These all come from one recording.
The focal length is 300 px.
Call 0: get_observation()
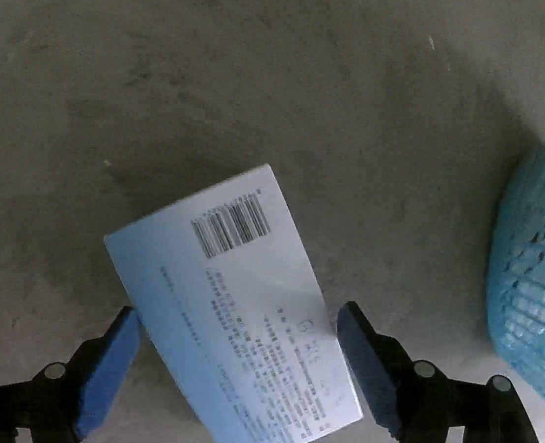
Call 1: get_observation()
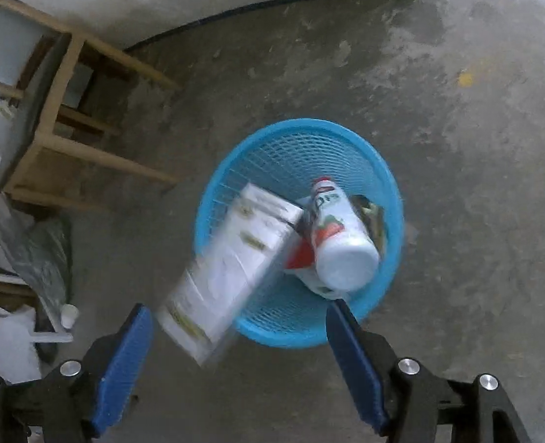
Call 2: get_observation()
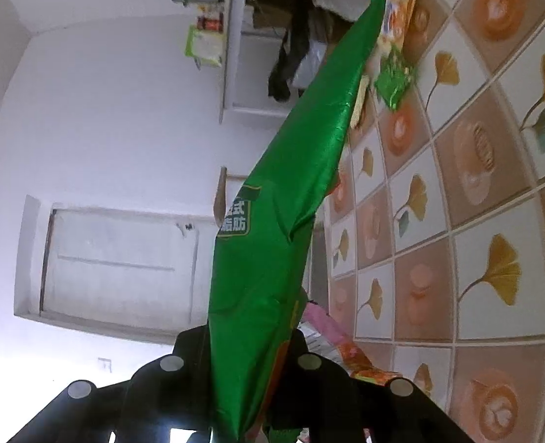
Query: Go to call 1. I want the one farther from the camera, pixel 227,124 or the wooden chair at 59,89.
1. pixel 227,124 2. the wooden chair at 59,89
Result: 1. pixel 227,124
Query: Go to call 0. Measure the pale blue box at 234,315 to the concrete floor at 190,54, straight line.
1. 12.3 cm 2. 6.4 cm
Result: 1. 12.3 cm
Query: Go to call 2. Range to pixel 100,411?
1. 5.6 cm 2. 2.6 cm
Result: 1. 5.6 cm
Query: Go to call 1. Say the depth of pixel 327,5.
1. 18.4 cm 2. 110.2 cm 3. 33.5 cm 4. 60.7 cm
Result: 4. 60.7 cm
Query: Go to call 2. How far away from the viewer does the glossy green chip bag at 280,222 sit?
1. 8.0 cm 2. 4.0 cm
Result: 1. 8.0 cm
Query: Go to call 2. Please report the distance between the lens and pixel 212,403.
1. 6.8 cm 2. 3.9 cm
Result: 1. 6.8 cm
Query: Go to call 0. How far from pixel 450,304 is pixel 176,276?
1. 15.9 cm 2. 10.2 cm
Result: 1. 15.9 cm
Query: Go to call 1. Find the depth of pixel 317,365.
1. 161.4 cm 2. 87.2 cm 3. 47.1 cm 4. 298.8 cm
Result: 3. 47.1 cm
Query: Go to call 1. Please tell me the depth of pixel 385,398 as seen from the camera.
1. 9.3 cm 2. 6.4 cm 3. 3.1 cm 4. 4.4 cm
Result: 2. 6.4 cm
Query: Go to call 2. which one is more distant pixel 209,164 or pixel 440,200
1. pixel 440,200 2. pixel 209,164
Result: 2. pixel 209,164
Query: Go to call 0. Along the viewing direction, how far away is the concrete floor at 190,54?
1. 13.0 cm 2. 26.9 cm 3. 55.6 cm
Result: 1. 13.0 cm
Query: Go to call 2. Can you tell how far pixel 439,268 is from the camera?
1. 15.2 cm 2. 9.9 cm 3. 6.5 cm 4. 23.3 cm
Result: 4. 23.3 cm
